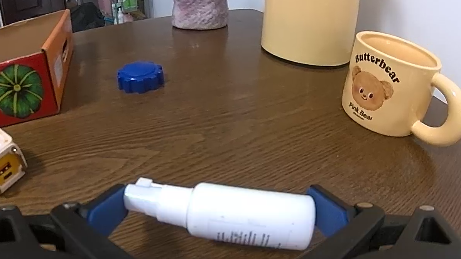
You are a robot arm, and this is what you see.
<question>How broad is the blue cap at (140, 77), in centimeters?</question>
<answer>Somewhere near 5.3cm.</answer>
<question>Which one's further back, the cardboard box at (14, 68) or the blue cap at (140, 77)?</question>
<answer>It would be the blue cap.</answer>
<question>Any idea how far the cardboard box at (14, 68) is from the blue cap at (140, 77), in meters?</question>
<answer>They're about 0.138m apart.</answer>
